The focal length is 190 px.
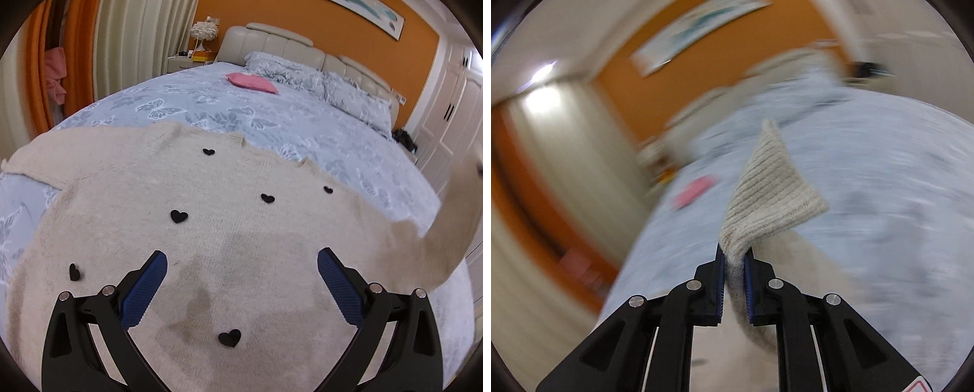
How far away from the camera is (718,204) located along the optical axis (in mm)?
700

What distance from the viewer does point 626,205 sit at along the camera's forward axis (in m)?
1.656

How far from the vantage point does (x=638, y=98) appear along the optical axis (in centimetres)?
170.1

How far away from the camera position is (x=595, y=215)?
4.214 ft

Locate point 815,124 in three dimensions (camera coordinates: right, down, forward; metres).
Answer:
(0.393, -0.381, 0.783)

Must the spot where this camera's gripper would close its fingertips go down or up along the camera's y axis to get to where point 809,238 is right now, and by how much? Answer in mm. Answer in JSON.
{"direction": "down", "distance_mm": 38}

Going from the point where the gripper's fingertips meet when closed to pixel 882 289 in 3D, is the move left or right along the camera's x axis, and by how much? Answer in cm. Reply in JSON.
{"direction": "right", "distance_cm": 22.7}

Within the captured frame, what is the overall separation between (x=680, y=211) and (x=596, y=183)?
1.167m

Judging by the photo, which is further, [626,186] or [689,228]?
[626,186]

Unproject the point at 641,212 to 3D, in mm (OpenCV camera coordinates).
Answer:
(-969, 96, 1797)

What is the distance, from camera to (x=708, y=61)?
4.718ft

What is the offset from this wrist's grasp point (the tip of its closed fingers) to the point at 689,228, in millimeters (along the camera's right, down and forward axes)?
(-170, 59, 556)

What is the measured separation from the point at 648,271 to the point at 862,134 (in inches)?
35.90

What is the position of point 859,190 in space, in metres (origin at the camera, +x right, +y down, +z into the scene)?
(0.295, -0.029, 0.369)

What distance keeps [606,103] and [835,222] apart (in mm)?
2612

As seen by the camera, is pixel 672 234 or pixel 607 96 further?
pixel 607 96

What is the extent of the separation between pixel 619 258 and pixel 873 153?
5.875ft

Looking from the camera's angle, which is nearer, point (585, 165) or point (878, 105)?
point (878, 105)

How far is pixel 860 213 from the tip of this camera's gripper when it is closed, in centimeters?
32.8

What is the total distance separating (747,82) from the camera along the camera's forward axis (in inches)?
53.21

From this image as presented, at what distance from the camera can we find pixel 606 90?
1.612 meters

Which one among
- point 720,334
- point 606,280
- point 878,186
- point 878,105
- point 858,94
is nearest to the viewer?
point 720,334

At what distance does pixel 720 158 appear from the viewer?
1.146 metres

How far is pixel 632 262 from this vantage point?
73.5 cm

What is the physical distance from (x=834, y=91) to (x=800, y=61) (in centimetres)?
54.1

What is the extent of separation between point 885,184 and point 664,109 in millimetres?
2077

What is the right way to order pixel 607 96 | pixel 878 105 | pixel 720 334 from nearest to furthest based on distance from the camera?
pixel 720 334 → pixel 878 105 → pixel 607 96
